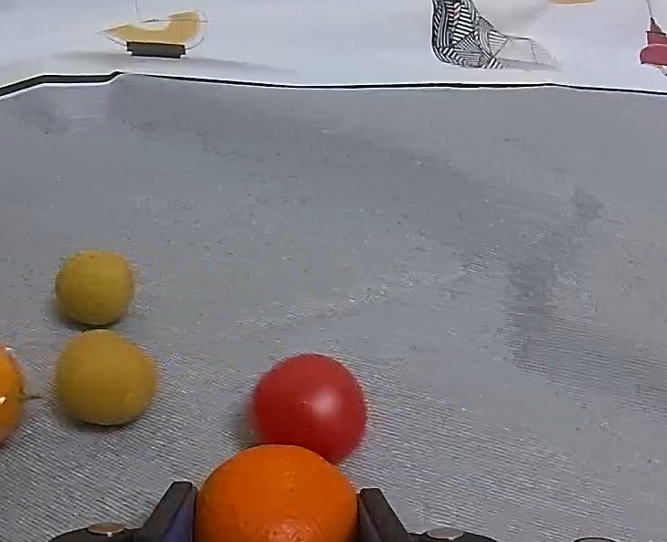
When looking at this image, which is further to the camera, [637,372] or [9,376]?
[637,372]

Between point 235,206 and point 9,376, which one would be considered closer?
point 9,376

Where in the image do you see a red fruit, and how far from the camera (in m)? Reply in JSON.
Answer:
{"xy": [309, 407], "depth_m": 0.165}

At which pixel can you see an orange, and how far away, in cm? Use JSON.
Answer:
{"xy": [275, 523], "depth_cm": 11.3}

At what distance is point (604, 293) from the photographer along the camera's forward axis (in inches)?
9.58

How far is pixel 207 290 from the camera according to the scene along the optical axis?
0.226 meters

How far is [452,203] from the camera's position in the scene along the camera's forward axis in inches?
11.39

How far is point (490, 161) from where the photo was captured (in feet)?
1.086

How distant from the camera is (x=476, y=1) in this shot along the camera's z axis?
0.519 m

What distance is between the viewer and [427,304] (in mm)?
231

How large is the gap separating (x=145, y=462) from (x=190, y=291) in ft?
0.237

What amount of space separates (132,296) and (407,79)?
0.279 meters

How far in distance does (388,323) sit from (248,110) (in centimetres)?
17.2

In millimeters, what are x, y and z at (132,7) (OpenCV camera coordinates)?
(-135, -186, 437)

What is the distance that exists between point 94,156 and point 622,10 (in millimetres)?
517

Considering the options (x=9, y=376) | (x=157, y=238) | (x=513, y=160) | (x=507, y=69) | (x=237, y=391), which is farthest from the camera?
(x=507, y=69)

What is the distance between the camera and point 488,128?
36.9 cm

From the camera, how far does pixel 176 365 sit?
0.196m

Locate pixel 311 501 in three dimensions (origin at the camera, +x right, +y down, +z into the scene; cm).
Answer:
(-0.4, 4.1, 11.7)
